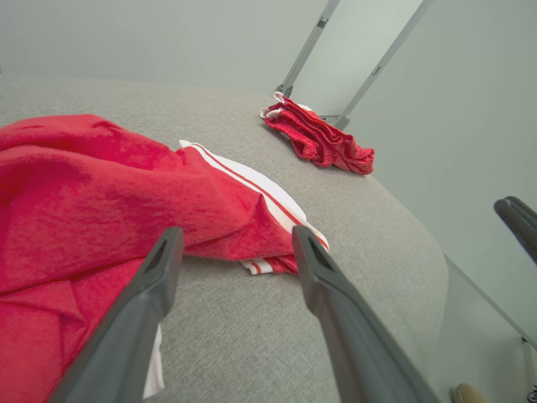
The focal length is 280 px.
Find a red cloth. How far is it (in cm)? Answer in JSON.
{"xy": [325, 146], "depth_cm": 38.4}
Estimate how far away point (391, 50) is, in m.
1.084
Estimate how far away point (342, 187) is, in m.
0.399
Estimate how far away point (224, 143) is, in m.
0.334
